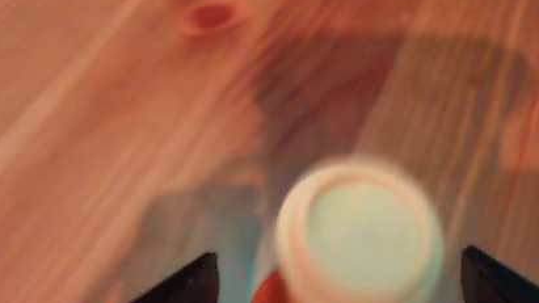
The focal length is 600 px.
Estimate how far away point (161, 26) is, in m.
0.201
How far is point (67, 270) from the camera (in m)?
0.154
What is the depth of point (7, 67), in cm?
18.4
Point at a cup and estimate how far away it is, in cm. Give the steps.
Location: (357, 230)
Edge pixels: (278, 263), (440, 224)
Size in pixels = √((440 - 278)² + (263 - 224)²) = 167 px
Real size ≈ 3.6 cm
Depth = focal length × real size / size in pixels = 600 × 3.6 / 167 = 12.9 cm
